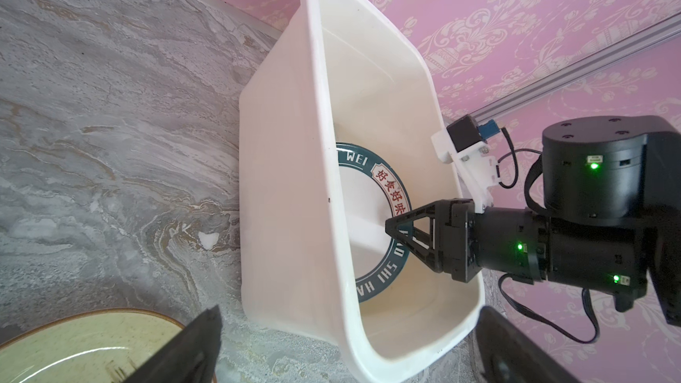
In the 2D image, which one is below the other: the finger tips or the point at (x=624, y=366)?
The point at (x=624, y=366).
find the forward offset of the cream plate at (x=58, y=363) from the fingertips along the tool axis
5.7 cm.
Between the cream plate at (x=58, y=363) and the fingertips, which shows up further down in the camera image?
The cream plate at (x=58, y=363).
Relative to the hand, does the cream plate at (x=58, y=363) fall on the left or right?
Left.
